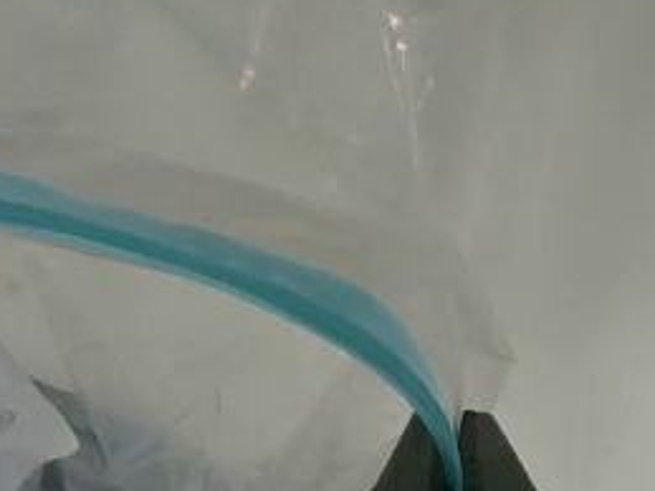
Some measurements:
**Question:** Of the two, the point at (456, 368) and the point at (476, 459), which is closest to the camera?
**Answer:** Of the point at (456, 368) and the point at (476, 459), the shallower in depth is the point at (476, 459).

**Question:** Of the two, the point at (373, 170) and the point at (638, 244), which is closest to the camera?
**Answer:** Of the point at (373, 170) and the point at (638, 244), the shallower in depth is the point at (638, 244).

**Question:** What's the distance to the point at (226, 89) from the camera position (cm)? No need to be exact.
**Answer:** The distance from the camera to the point at (226, 89) comes out to 43 centimetres.

**Question:** Based on this photo, what's the distance between the point at (476, 459) and the point at (373, 170) (cm)? No need to be exact.
**Answer:** Straight-line distance, the point at (476, 459) to the point at (373, 170): 28 centimetres.

**Question:** Range to the point at (342, 56) (cm)? No need to be exact.
**Answer:** Relative to the camera, the point at (342, 56) sits at a depth of 40 centimetres.

**Question:** Distance from camera to the point at (299, 183): does it exceed 20 centimetres?
**Answer:** Yes.

**Question:** Taking depth into account, what's the distance between the point at (226, 89) and the point at (456, 368) (cm)? No need to be exact.
**Answer:** The point at (456, 368) lies at a distance from the point at (226, 89) of about 15 centimetres.

**Question:** Can you estimate how far the point at (638, 244) is from the point at (342, 56) (cm)? No need to be exact.
**Answer:** As the crow flies, the point at (342, 56) to the point at (638, 244) is 14 centimetres.

